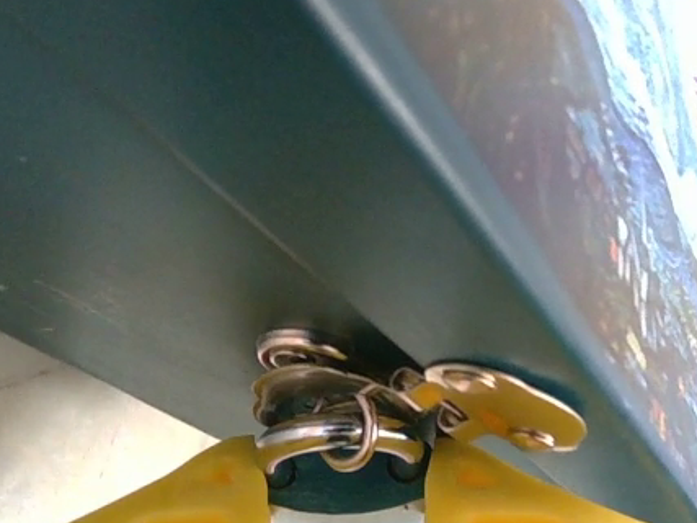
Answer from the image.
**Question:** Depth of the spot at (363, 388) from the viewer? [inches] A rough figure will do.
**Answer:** 3

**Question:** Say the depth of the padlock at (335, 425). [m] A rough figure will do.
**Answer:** 0.08

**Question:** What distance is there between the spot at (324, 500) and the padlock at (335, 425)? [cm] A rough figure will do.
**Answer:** 1

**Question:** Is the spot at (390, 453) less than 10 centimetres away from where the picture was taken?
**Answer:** Yep.

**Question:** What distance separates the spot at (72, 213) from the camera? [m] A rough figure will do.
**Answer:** 0.07

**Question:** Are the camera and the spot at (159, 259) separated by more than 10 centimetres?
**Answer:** Nope.

